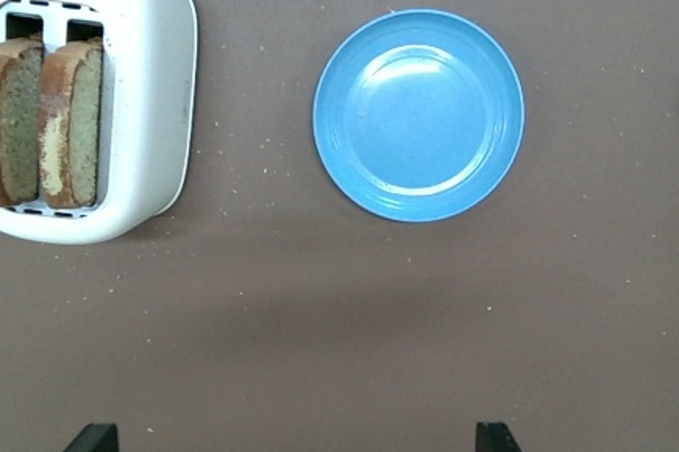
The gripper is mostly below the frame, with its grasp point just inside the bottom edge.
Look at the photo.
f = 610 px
**How far forward of the tool tip is the white toaster at [153, 100], along the tool axis?
[A] 156 centimeters [B] 29 centimeters [C] 51 centimeters [D] 89 centimeters**
[B] 29 centimeters

**To center the gripper on the white toaster at [153, 100], go left or right?
[A] right [B] left**
[B] left

**Homework: given the wrist camera view, must the robot's hand move up or down to point directly at the white toaster at [153, 100]?
[A] down [B] up**
[B] up

